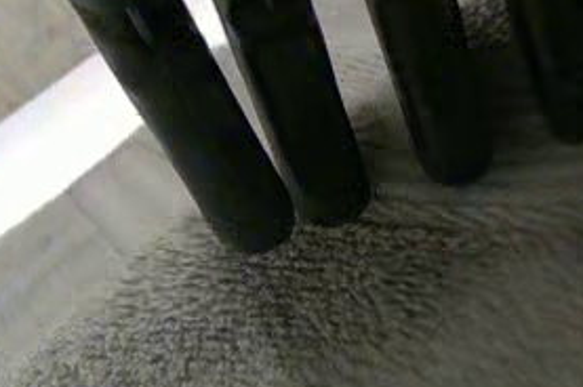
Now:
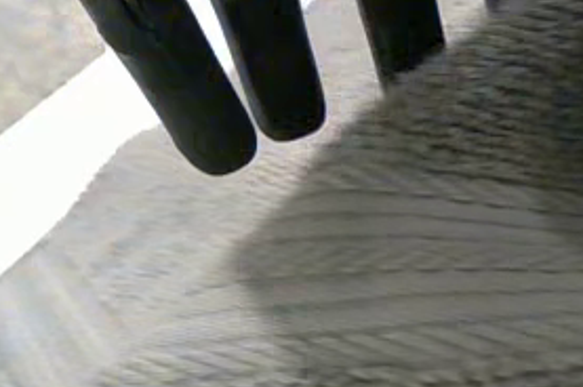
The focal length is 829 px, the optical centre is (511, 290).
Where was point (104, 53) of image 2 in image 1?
out of view
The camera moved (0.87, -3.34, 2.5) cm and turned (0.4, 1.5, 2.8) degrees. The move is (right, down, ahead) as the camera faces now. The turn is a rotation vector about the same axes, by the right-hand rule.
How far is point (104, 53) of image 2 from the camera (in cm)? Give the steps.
Match in image 1: out of view, so can't triangulate
Estimated depth ≈ 61.2 cm
